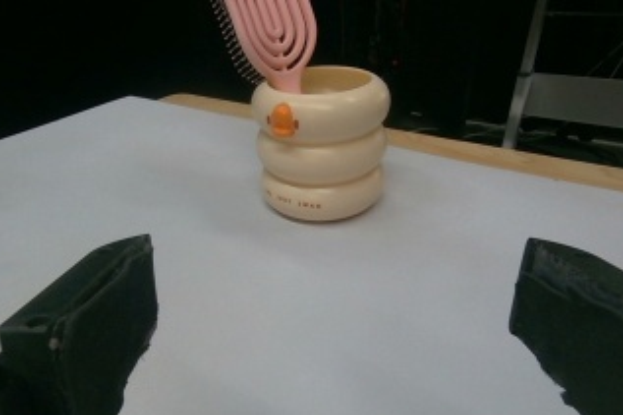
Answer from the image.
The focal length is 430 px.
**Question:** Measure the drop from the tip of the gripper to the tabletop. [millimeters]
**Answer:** ~113 mm

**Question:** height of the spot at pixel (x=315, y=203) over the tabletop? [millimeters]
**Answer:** ~22 mm

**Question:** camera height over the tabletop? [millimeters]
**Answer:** ~182 mm

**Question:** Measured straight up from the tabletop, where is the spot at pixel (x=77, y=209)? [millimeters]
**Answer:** ~0 mm

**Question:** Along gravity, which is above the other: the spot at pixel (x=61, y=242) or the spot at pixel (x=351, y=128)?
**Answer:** the spot at pixel (x=351, y=128)

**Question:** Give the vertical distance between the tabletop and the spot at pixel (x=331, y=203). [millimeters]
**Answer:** ~21 mm

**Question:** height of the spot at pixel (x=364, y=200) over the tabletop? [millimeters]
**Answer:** ~16 mm

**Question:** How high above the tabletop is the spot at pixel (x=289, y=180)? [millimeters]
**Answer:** ~37 mm

